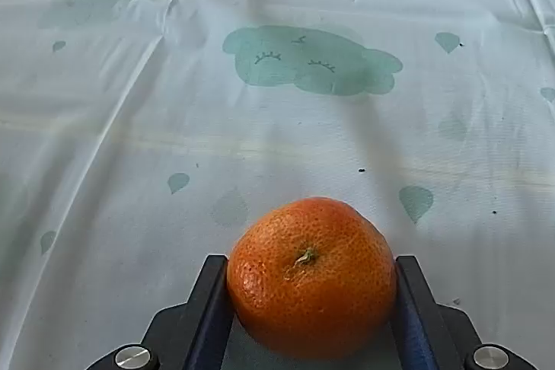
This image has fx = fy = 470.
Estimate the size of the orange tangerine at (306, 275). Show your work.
True size ≈ 3.8 cm
Endpoints: (254, 223), (370, 339)
Apparent size = √((370 - 254)² + (339 - 223)²) = 164 px
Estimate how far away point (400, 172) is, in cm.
15.2
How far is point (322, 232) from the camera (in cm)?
10.4
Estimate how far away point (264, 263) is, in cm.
10.1
